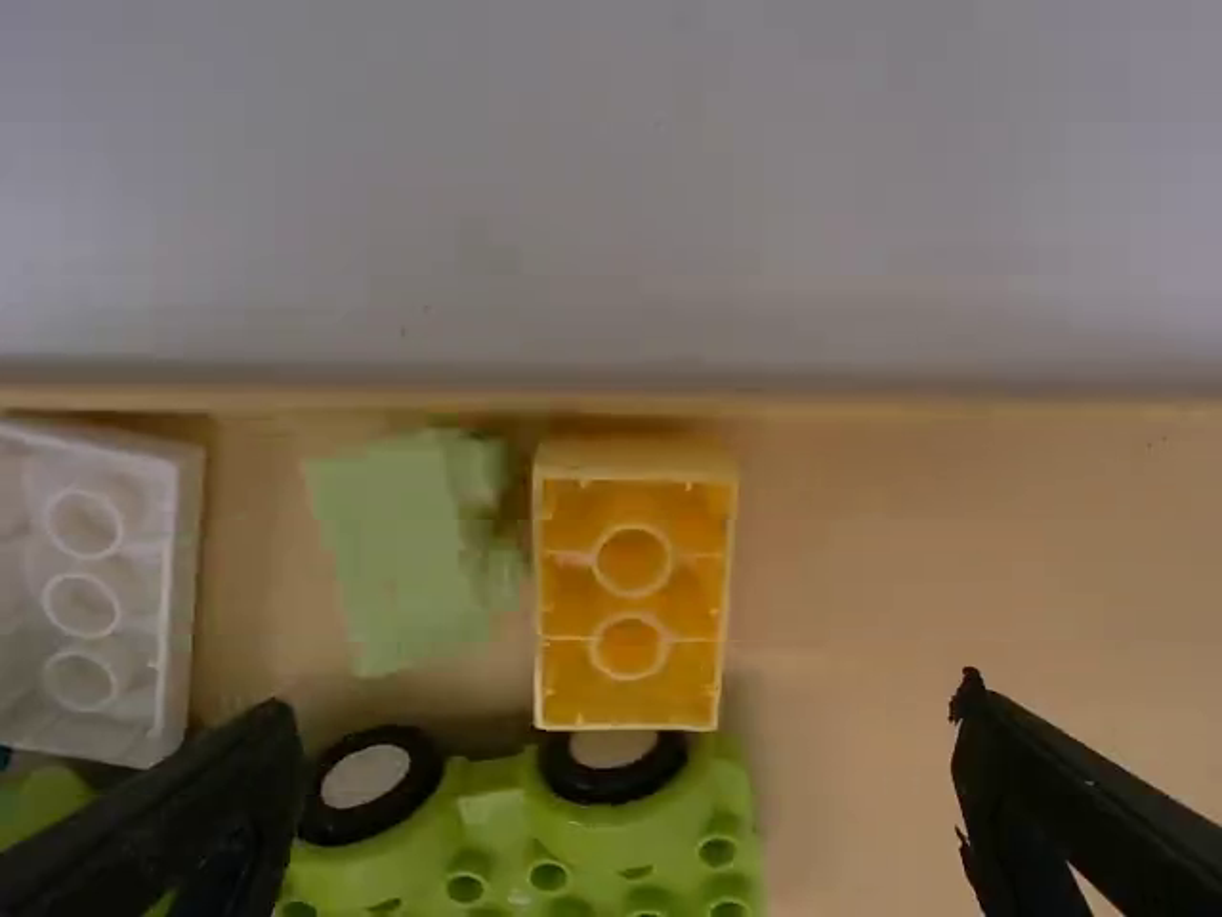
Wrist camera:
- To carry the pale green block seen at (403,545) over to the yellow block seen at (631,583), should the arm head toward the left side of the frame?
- no
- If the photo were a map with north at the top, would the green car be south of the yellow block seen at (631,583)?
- yes
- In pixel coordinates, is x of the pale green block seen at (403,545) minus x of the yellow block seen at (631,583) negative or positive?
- negative
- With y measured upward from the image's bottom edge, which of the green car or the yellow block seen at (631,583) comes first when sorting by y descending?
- the yellow block
